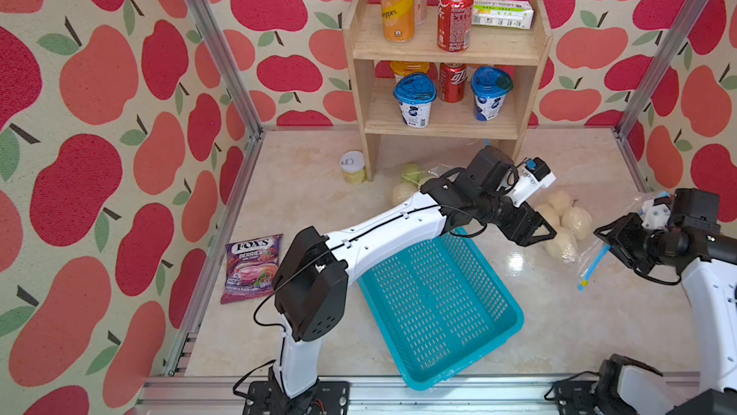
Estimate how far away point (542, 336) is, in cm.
84.3
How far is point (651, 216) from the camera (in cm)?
72.7
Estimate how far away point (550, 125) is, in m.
1.272
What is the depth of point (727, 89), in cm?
85.3
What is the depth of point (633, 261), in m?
0.698
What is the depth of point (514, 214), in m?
0.692
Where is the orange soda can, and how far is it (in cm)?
(397, 25), 75.7 cm
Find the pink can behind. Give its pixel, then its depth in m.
(419, 18), 0.829 m
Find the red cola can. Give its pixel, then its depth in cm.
(454, 20), 70.9 cm
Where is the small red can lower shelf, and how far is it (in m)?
(453, 77), 0.923 m
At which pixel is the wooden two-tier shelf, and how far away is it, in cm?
(525, 50), 77.9 cm
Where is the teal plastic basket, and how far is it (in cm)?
(441, 309), 87.9 cm
